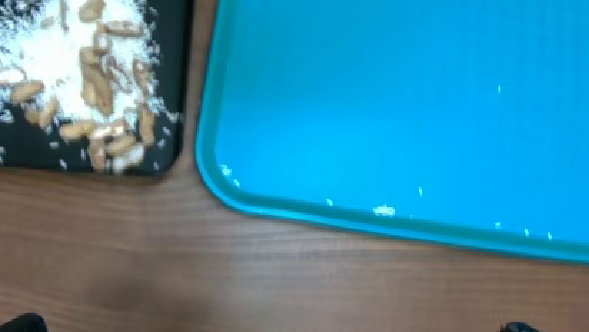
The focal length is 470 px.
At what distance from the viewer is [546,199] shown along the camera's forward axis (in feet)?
1.27

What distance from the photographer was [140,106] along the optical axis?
1.121 ft

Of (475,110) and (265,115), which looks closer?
(265,115)

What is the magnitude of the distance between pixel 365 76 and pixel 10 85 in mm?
268

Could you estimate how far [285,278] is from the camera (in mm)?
345

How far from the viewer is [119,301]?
32.2 cm

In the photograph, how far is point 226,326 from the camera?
332 mm

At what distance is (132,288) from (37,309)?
0.07 meters

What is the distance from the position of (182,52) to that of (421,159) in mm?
206

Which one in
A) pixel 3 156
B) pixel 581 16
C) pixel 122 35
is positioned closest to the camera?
pixel 3 156

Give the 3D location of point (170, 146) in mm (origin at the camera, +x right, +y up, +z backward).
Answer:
(-93, 14, -343)

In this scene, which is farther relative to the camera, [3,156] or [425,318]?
[425,318]

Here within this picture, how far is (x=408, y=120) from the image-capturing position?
379 mm

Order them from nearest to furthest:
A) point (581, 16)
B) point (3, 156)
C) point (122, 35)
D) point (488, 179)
point (3, 156)
point (122, 35)
point (488, 179)
point (581, 16)

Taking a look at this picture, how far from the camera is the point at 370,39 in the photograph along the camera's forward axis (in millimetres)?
385

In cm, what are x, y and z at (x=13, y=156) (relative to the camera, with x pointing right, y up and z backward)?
(-20.1, 0.7, -32.2)

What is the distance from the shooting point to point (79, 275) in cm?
32.1

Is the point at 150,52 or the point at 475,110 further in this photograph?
the point at 475,110

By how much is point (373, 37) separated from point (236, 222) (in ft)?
0.61

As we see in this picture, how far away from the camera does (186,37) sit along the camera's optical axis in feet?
1.18

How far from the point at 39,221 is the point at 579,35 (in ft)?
1.55

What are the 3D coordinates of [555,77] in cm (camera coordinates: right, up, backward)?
(22.4, 7.6, -40.9)
